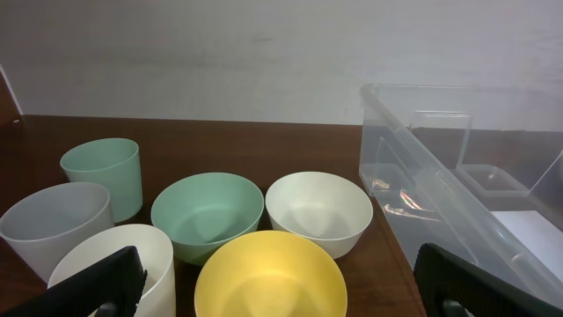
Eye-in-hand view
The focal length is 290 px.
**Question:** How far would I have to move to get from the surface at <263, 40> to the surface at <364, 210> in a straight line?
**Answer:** Roughly 14.9 in in a straight line.

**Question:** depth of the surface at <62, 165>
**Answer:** 11.9 in from the camera.

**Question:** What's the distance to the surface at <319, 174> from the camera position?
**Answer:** Close to 14.6 in.

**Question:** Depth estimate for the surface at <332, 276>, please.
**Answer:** Somewhere near 9.7 in.

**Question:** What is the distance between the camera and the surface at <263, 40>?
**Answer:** 21.3 in, roughly.

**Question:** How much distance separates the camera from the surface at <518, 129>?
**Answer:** 17.5 in, roughly.

